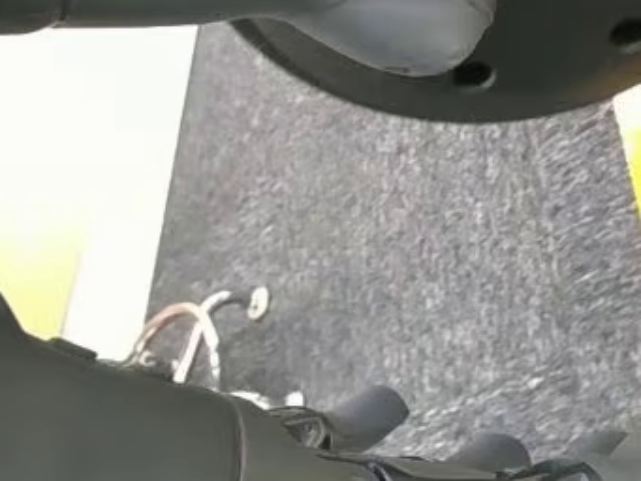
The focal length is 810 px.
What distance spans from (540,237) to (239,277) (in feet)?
2.053

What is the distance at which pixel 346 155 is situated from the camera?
1.207m

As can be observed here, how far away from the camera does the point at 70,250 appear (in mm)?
1541

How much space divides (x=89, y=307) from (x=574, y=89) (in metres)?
1.425

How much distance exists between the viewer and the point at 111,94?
5.522 feet

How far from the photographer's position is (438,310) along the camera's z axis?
0.926 metres

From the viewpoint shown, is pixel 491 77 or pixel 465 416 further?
pixel 465 416

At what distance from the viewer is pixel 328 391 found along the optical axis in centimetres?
104.9

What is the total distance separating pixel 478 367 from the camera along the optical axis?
84.8cm

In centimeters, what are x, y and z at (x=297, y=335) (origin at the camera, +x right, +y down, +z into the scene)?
(-2.7, 13.1, 114.9)

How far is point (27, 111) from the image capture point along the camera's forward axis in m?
1.568

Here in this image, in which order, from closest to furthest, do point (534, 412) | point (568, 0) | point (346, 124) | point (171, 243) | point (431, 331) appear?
point (568, 0), point (534, 412), point (431, 331), point (346, 124), point (171, 243)

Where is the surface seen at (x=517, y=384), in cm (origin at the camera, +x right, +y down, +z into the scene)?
(19.7, 14.5, 79.5)

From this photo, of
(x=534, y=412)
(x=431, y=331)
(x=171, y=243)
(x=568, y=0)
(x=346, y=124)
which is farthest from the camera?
(x=171, y=243)

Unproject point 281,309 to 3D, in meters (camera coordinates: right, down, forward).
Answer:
(-0.052, 0.099, 1.209)

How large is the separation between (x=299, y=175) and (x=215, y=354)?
0.300m

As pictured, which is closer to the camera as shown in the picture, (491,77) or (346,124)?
(491,77)

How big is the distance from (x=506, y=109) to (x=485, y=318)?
27.58 inches

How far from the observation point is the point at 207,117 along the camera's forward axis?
5.528 feet

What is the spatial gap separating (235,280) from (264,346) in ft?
0.571

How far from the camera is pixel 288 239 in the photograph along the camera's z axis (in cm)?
126.3

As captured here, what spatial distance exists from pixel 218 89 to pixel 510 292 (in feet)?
3.279

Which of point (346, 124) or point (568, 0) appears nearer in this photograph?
point (568, 0)
